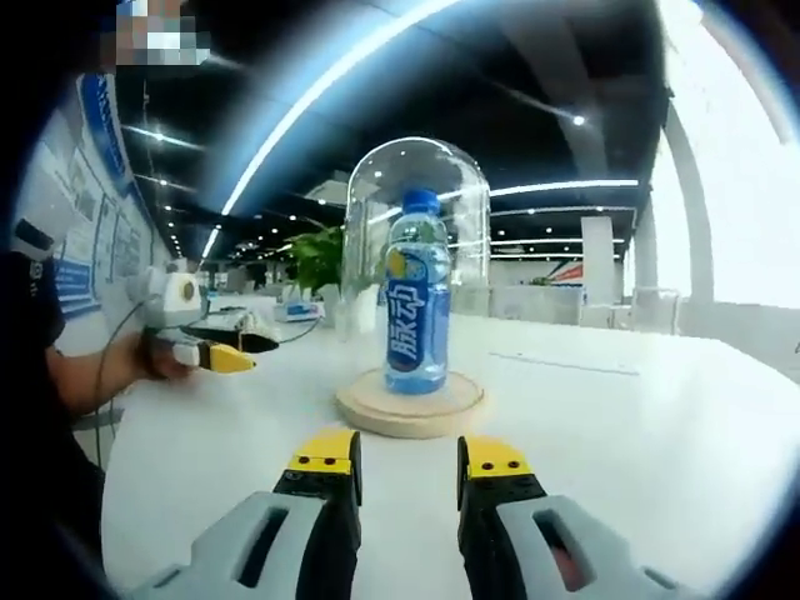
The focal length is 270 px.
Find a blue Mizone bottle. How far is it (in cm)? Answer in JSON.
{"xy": [418, 256], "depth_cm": 24.1}
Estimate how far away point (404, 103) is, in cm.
219.5
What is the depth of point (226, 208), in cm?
386.1
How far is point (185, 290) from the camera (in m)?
0.233
